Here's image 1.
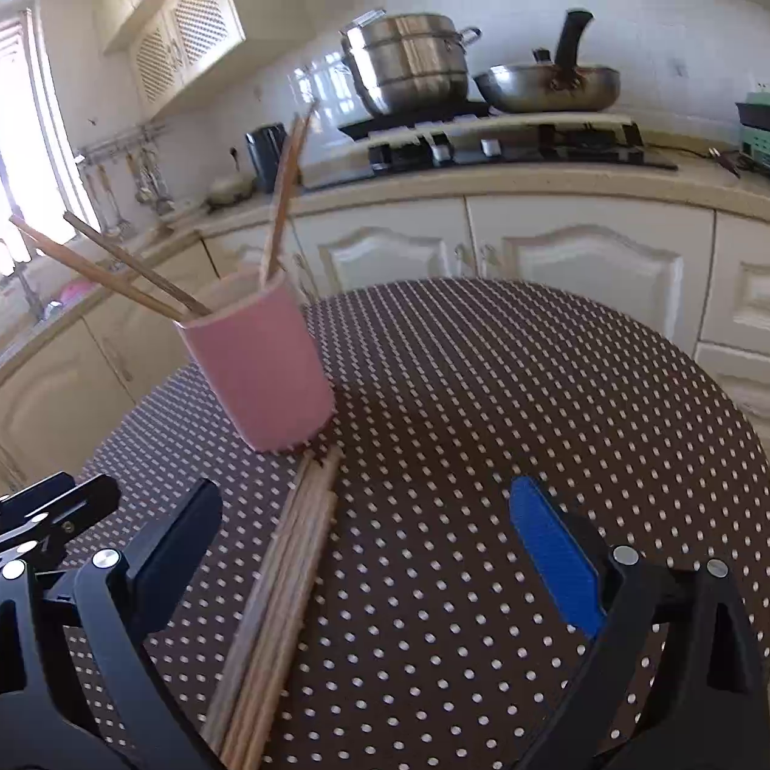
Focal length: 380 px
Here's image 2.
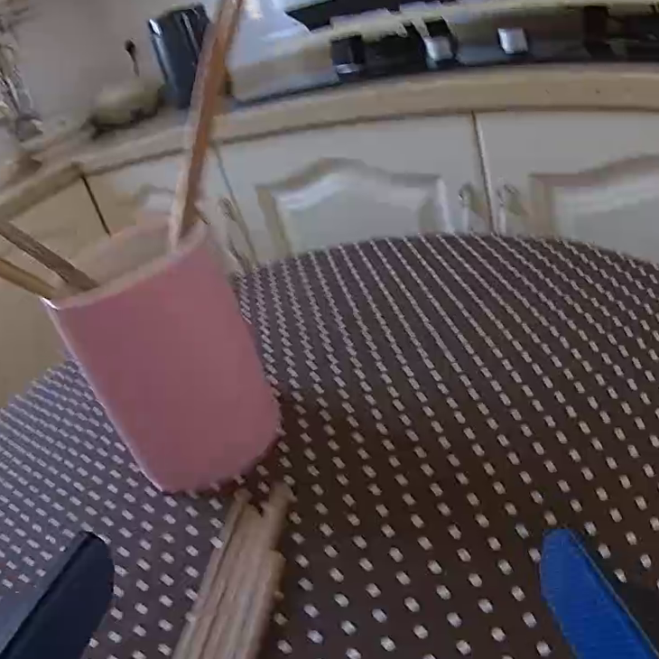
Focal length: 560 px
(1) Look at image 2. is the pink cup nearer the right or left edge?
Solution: Left.
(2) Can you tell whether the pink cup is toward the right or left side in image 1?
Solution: Left.
